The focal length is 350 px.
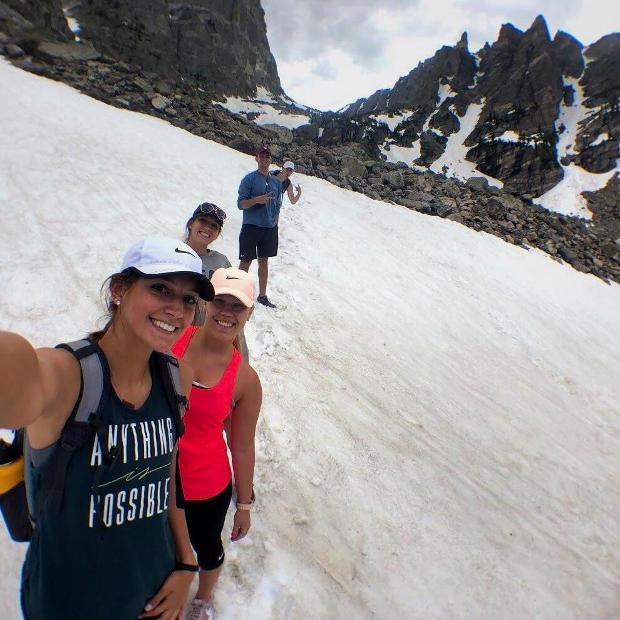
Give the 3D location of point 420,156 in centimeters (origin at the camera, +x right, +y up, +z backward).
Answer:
(2408, 3349, -7638)

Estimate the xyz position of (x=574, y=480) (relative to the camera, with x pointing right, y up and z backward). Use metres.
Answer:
(3.56, -2.29, -4.71)

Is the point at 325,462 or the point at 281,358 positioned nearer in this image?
the point at 325,462

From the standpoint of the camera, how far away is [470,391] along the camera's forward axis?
604 cm

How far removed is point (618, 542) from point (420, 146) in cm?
8738

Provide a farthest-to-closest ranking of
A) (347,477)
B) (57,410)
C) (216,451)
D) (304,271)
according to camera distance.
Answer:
(304,271) → (347,477) → (216,451) → (57,410)

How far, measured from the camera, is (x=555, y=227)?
1883 cm

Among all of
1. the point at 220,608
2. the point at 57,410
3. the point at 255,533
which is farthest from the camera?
the point at 255,533

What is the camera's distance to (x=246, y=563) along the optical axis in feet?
9.35

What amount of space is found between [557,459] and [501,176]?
268 feet

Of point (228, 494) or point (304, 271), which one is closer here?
point (228, 494)

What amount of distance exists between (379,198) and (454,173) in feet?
218

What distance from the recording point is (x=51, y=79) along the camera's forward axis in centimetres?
1552

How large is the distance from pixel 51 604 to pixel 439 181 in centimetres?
2318

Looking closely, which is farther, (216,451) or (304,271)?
(304,271)

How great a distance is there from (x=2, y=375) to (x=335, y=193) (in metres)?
15.1

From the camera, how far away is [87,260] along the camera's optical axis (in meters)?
5.71

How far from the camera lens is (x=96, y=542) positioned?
124 cm

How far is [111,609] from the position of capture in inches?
52.0

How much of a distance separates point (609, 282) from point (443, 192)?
28.4 ft

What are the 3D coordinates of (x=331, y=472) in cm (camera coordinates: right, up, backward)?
(24, -181, -391)

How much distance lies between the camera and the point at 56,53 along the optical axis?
19828 millimetres

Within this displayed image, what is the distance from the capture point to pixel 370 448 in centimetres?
439
